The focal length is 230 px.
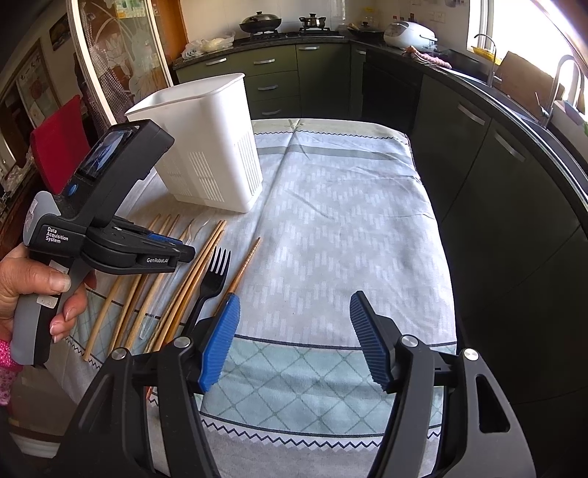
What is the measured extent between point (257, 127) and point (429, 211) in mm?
345

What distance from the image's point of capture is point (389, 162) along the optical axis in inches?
12.30

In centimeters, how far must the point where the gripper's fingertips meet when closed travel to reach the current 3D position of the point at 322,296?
8.7

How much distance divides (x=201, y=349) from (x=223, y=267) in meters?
0.170

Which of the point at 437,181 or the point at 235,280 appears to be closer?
the point at 235,280

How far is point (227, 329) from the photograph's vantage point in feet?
0.323

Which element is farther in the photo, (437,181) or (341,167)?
(437,181)

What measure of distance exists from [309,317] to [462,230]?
2.625 feet

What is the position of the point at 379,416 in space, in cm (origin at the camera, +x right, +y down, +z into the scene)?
(7.5, 14.9, 14.1)

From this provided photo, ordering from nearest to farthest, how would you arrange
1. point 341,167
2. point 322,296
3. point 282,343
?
point 282,343
point 322,296
point 341,167

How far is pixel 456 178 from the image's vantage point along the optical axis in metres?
0.659

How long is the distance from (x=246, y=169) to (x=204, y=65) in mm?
1579

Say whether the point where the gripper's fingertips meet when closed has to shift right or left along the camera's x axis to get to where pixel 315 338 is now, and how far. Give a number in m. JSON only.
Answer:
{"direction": "right", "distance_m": 0.020}

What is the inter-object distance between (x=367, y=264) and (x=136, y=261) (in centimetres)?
20.8

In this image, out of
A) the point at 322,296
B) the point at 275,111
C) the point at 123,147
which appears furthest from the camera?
the point at 275,111

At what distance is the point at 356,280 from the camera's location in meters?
0.216

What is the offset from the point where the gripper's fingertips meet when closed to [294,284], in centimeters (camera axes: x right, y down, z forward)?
(0.2, 0.4, 9.1)

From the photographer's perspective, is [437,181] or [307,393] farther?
[437,181]

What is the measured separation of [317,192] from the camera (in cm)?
28.7

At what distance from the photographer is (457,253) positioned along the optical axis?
0.729 meters

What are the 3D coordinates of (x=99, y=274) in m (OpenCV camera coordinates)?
(-0.289, 0.047, 0.245)

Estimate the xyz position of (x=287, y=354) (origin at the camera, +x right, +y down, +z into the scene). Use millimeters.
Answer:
(-4, 98, 183)

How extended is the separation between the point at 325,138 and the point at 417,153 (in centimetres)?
77.7

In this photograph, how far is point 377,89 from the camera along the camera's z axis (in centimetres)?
103.0

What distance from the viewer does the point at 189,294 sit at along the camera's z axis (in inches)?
8.65

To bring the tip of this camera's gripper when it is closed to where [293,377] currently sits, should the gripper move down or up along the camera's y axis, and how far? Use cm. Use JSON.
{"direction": "down", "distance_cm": 7.9}

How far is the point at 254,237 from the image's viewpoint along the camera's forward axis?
25.6 cm
